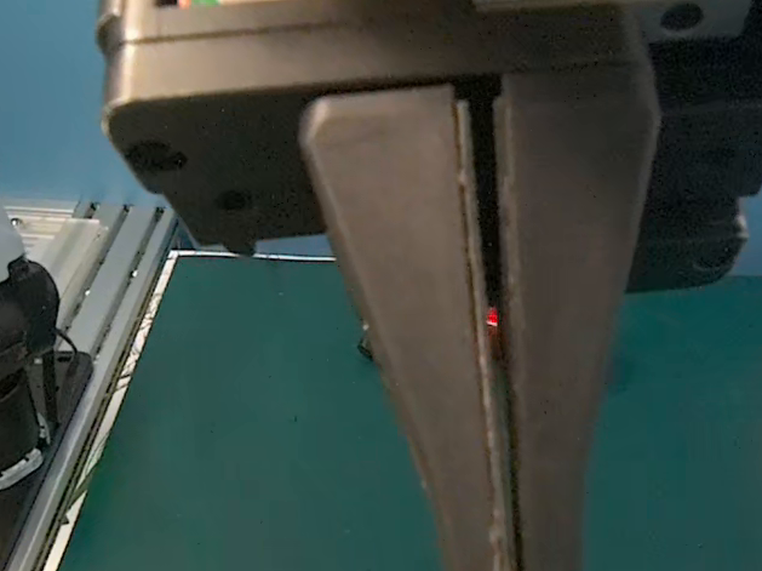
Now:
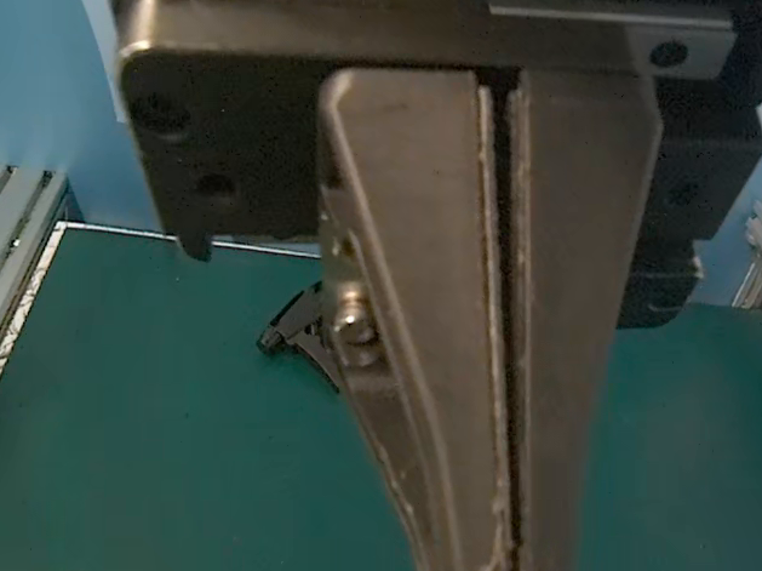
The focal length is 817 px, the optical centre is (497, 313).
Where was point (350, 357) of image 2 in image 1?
moved
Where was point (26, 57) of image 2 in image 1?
hidden
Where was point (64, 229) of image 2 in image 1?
[176, 257]
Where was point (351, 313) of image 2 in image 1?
moved
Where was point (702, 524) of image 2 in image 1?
out of view
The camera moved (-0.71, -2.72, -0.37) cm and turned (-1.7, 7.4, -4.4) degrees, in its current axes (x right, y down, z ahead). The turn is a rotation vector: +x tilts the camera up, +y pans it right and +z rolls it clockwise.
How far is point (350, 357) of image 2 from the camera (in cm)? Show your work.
In image 1: it moved, so can't triangulate
Depth ≈ 12.2 cm
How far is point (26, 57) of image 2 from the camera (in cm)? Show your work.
In image 1: hidden, so can't triangulate
Depth ≈ 68.8 cm
